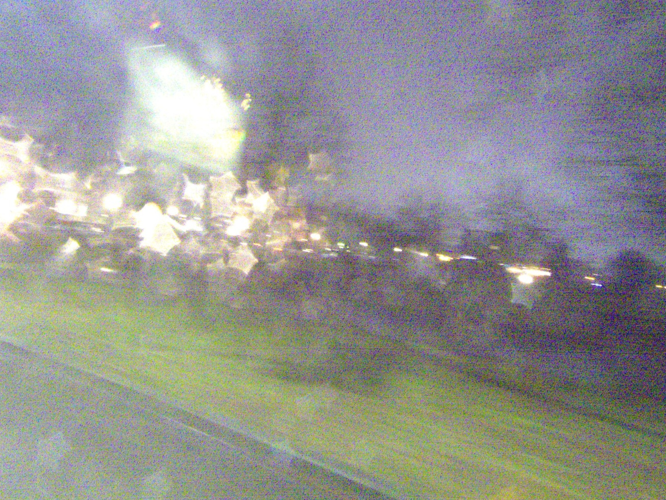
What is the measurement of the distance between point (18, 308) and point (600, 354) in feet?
34.0

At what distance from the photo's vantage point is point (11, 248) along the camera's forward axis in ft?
60.2

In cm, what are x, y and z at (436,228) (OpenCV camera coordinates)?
(1103, -218, 4465)

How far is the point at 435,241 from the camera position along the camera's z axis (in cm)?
4358

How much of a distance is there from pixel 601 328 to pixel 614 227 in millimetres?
2734

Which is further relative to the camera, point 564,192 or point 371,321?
point 564,192

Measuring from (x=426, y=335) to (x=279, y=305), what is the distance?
3.49 meters

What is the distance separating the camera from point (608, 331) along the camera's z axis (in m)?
11.2

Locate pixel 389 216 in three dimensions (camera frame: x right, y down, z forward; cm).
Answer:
(603, -340, 4444)

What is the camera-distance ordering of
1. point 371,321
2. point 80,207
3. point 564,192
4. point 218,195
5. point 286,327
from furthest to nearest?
point 80,207, point 564,192, point 371,321, point 286,327, point 218,195

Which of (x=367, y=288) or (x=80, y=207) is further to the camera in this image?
(x=367, y=288)

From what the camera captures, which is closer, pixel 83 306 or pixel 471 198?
pixel 83 306

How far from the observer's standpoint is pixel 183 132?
510cm

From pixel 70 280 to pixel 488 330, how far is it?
10258 mm

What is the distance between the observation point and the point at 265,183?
1679 centimetres

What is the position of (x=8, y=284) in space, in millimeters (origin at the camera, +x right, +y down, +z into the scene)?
(-6814, 696, 8254)

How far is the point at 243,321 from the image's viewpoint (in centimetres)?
753

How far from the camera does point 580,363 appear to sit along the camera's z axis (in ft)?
24.2

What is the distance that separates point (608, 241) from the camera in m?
12.3

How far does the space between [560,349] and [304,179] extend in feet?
37.3

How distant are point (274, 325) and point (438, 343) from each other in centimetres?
308

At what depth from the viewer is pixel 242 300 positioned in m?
10.1

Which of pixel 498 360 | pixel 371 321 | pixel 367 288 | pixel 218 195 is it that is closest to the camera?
pixel 218 195
